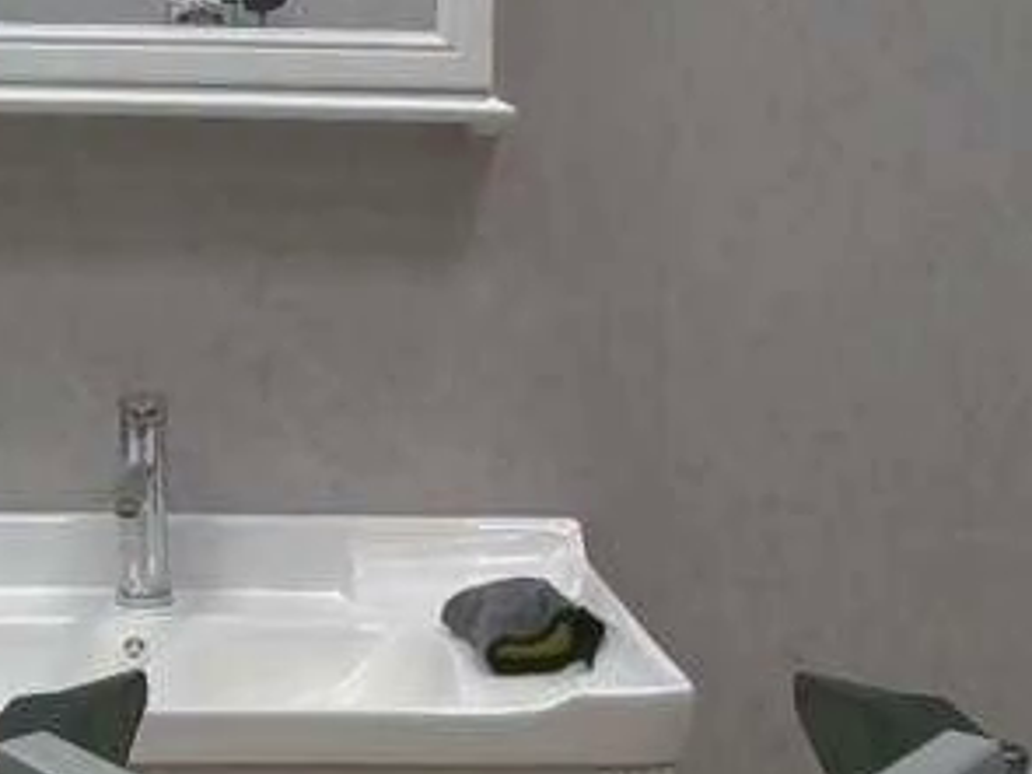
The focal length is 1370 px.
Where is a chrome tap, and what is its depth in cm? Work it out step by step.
Location: (138, 495)
Endpoints: (137, 393), (145, 607)
Size in pixels = √((145 − 137)² + (607 − 393)²) = 214 px
True size ≈ 17.6 cm
Distance from the camera = focal length × true size / size in pixels = 1370 × 17.6 / 214 = 112.7 cm
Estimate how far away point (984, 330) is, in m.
1.165
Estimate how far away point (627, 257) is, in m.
1.154
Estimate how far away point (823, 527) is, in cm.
117.5
